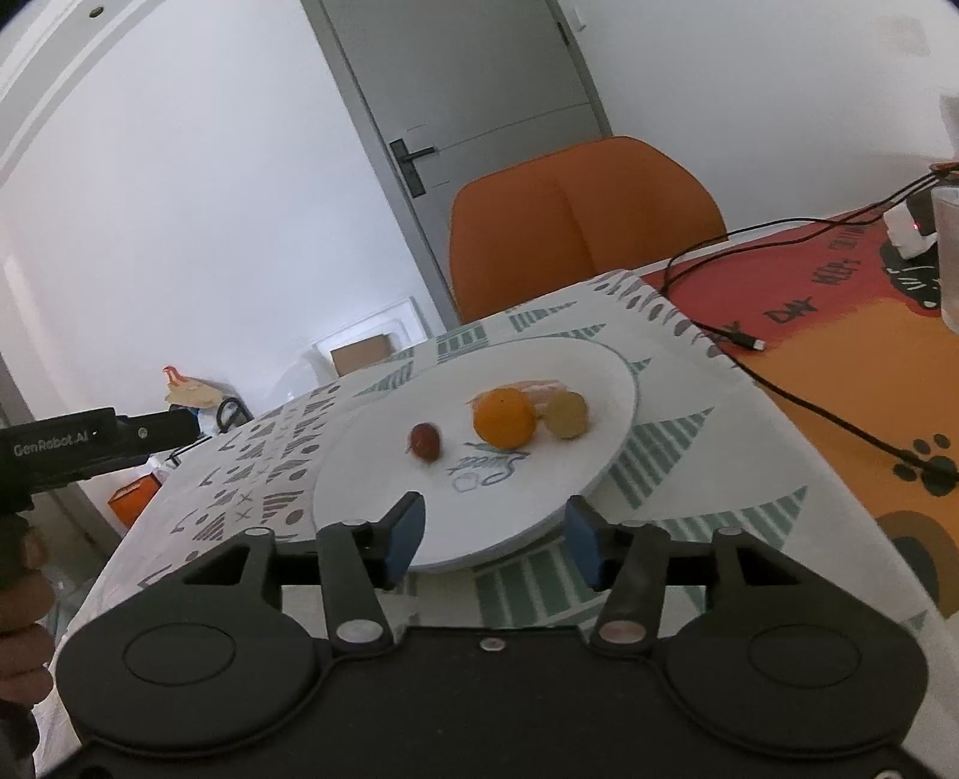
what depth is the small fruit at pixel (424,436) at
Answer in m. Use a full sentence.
Along the camera's viewing axis, the small fruit at pixel (424,436) is 0.303 m out.
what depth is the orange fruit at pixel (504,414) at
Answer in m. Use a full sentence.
Along the camera's viewing axis, the orange fruit at pixel (504,414) is 0.277 m out.
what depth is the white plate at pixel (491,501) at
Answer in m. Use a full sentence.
Along the camera's viewing axis, the white plate at pixel (491,501) is 0.251 m out.
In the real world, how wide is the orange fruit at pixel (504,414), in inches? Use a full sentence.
A grasp on the orange fruit at pixel (504,414) requires a jaw opening of about 1.5 in.
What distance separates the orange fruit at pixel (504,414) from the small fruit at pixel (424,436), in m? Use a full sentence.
The Euclidean distance from the orange fruit at pixel (504,414) to the small fruit at pixel (424,436) measures 0.062 m.
